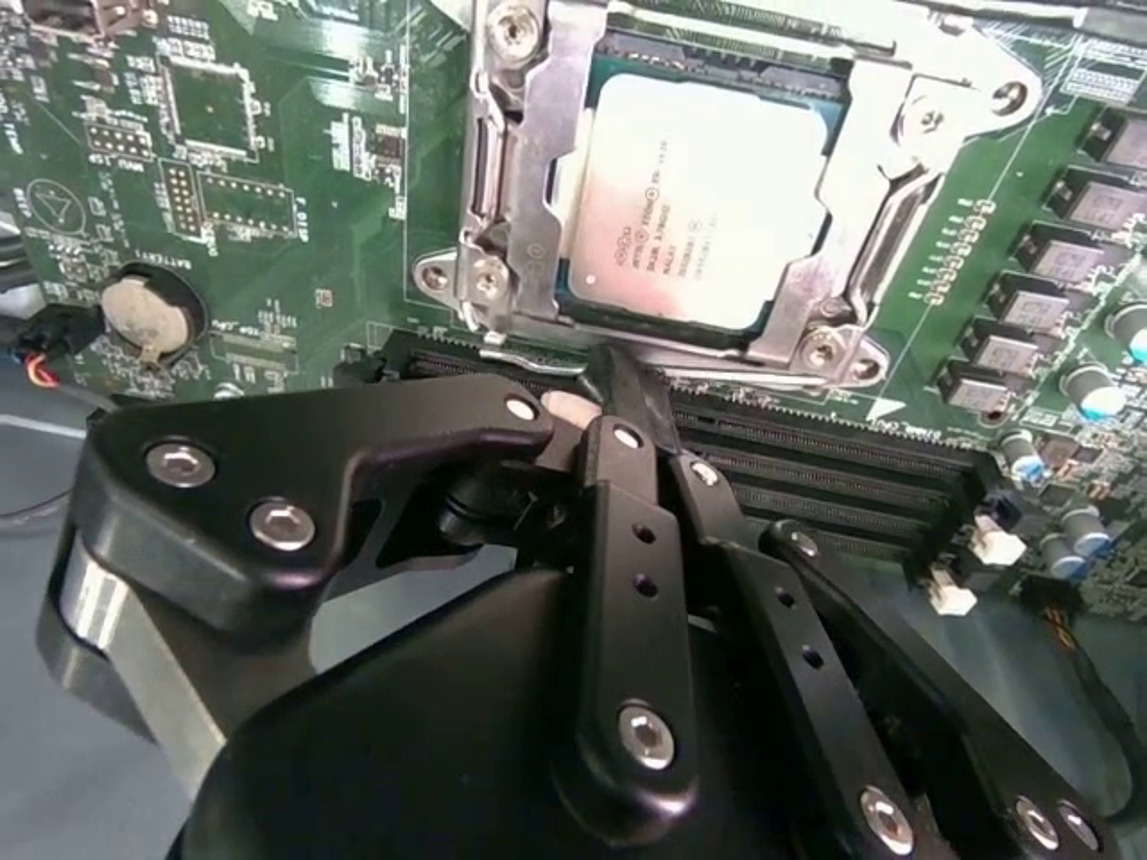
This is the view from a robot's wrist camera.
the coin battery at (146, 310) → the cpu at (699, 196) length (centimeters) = 12.6
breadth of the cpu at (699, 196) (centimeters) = 4.4
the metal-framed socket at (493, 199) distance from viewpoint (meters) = 0.135
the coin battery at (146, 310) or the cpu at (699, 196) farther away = coin battery
